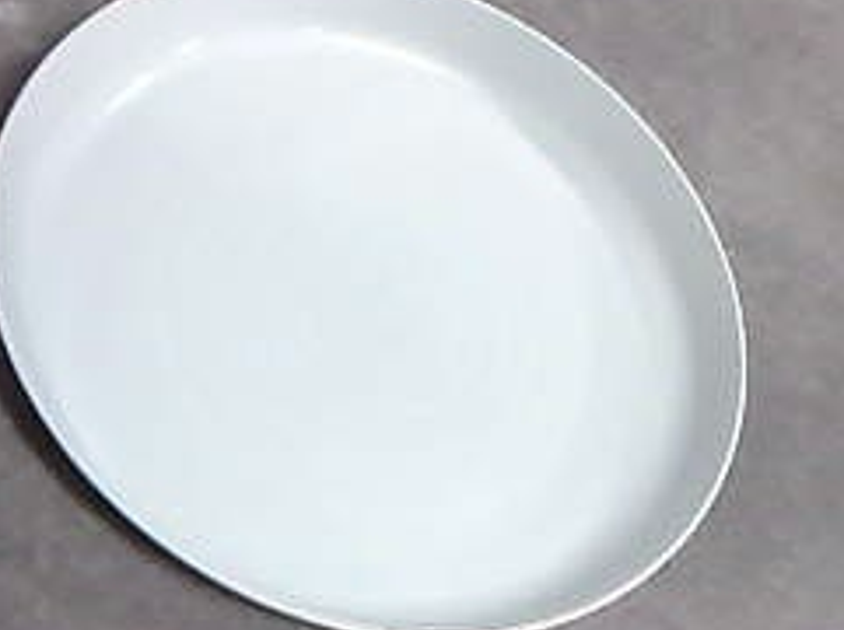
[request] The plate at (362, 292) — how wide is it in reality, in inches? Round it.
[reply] 7 in
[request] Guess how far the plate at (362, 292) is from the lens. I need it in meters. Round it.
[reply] 0.39 m
